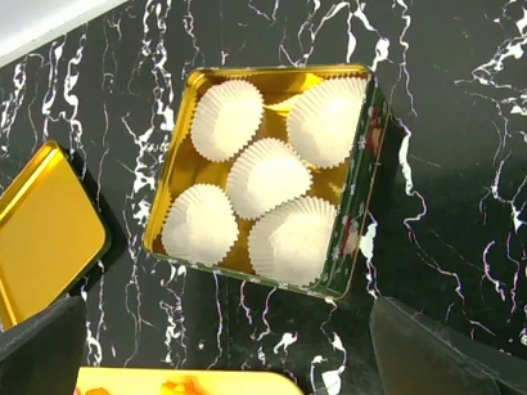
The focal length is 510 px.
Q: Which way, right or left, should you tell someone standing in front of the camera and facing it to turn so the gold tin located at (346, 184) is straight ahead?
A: left
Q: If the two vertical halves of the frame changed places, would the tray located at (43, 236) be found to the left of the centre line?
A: no
